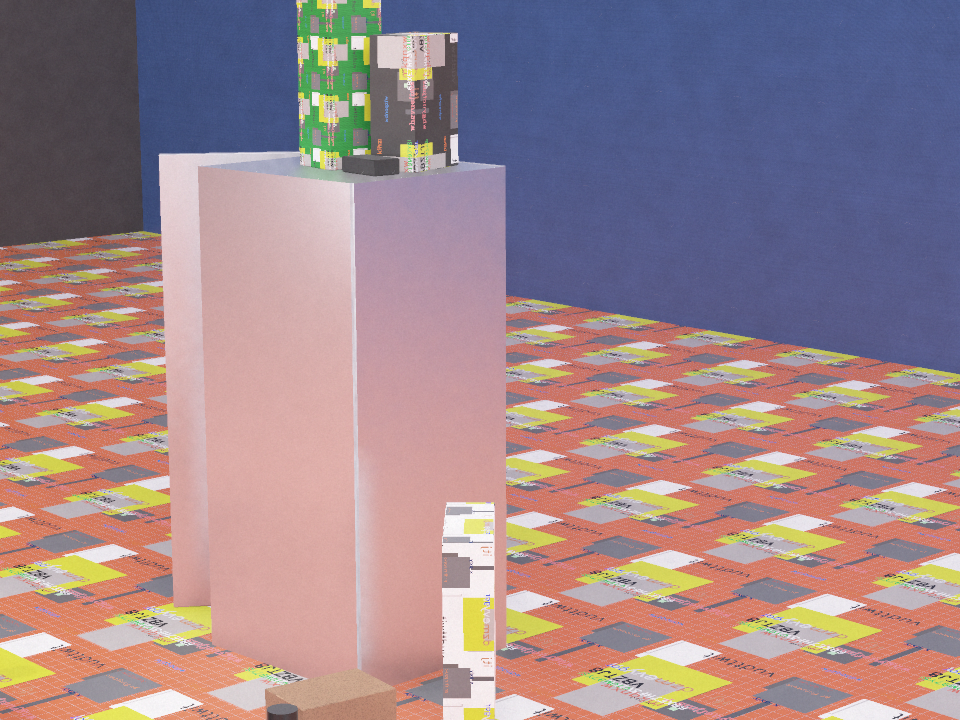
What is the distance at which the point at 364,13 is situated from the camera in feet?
8.113

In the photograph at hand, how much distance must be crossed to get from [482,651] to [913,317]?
2.251 meters

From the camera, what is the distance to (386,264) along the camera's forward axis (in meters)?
2.402

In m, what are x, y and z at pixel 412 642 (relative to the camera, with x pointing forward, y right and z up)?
(2.513, -0.079, -0.330)

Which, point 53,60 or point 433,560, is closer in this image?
point 433,560

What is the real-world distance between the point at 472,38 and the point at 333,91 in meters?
2.760

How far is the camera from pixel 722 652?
2610 millimetres

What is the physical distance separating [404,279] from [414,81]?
0.738 ft

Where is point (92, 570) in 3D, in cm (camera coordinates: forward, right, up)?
(296.0, -53.4, -29.0)

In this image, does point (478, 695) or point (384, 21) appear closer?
point (478, 695)

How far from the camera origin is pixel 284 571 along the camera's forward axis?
2527mm

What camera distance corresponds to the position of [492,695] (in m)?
2.286

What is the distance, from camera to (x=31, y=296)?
522.1 cm

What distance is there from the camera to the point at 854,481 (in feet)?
11.229

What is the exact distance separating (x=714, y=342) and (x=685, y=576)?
172.1cm

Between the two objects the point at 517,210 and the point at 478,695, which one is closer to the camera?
the point at 478,695

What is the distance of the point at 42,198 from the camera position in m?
6.126
